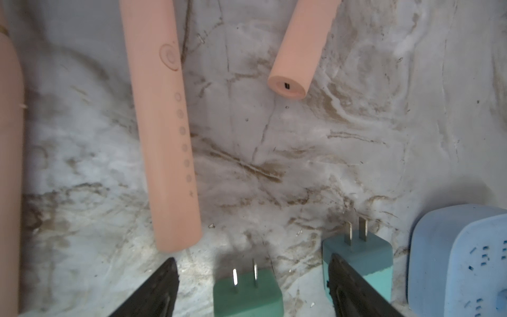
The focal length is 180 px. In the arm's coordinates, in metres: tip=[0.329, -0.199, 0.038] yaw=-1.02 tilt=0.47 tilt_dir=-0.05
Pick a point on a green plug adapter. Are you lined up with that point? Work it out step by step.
Green plug adapter: at (247, 295)
Where the gripper would land: (240, 241)
Error right in the image ≈ 0.000 m
Error up in the image ≈ -0.023 m
Image right, in the arm's axes = (cos(yaw), sin(yaw)) = (cos(-1.02), sin(-1.02)) = (0.523, -0.852)
Image up, in the arm's axes = (-sin(yaw), cos(yaw)) = (0.852, 0.523)
Move = error right × image right + error up × image up = 0.000 × (0.523, -0.852) + (-0.023) × (0.852, 0.523) = (-0.020, -0.012) m
Goal = tip + move = (0.329, -0.199) + (-0.020, -0.012) = (0.309, -0.211) m
Length of the move = √((-0.020)² + (-0.012)²) = 0.023 m
Lined up (within 0.02 m)? 0.023 ≥ 0.02, so no
